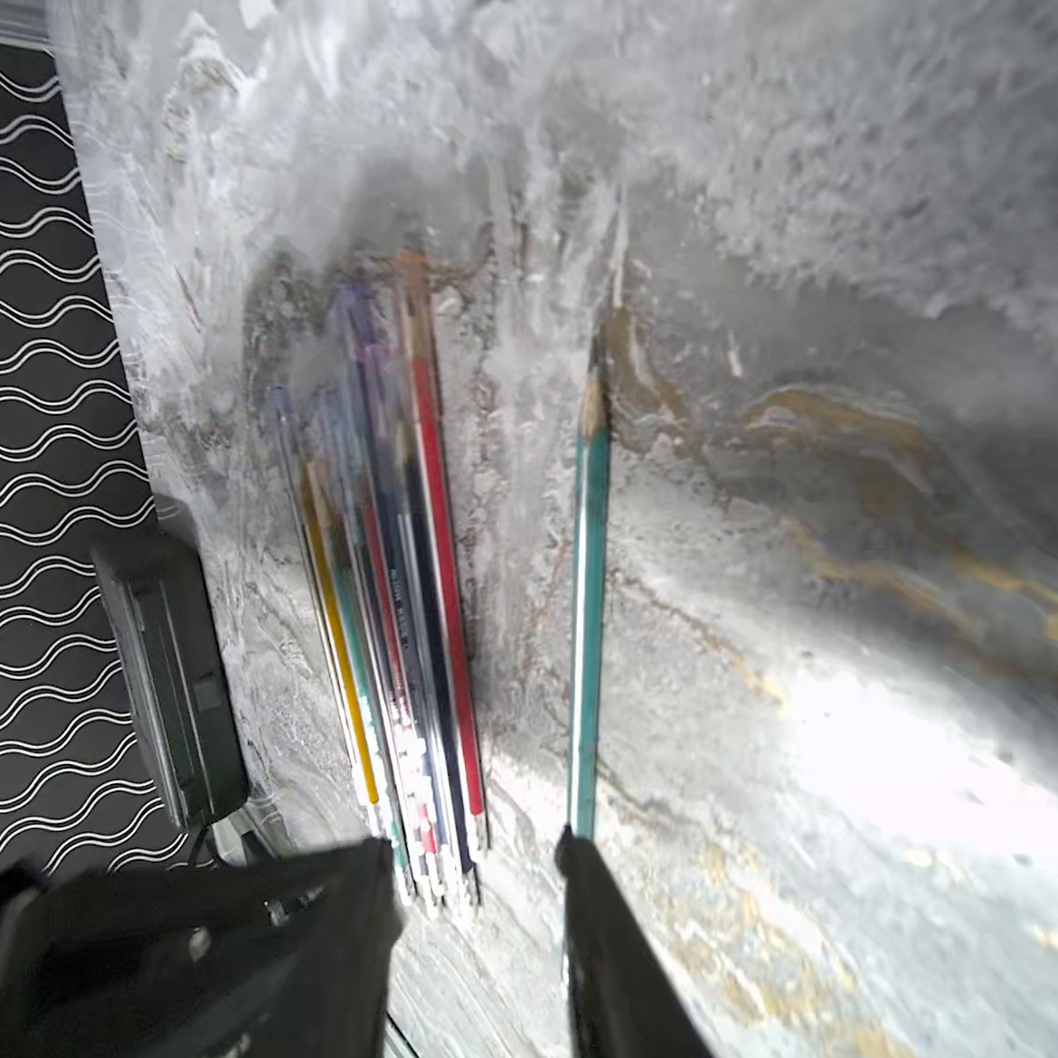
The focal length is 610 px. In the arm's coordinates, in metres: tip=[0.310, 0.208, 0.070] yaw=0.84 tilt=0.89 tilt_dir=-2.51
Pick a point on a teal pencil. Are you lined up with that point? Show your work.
Teal pencil: pixel (594, 416)
Spot straight below the gripper: (713, 720)
Offset right in the image ≈ -0.036 m
Offset up in the image ≈ 0.059 m
Image right, in the arm's axes = (cos(yaw), sin(yaw)) = (cos(0.84), sin(0.84)) = (0.667, 0.745)
Image up, in the arm's axes = (-sin(yaw), cos(yaw)) = (-0.745, 0.667)
Move = offset right · image right + offset up · image up = -0.036 · (0.667, 0.745) + 0.059 · (-0.745, 0.667) = (-0.068, 0.013) m
New position = tip + move = (0.310, 0.208) + (-0.068, 0.013) = (0.242, 0.221) m
Distance to move = √((-0.068)² + 0.013²) = 0.069 m
Lined up (within 0.02 m)? 0.069 ≥ 0.02, so no
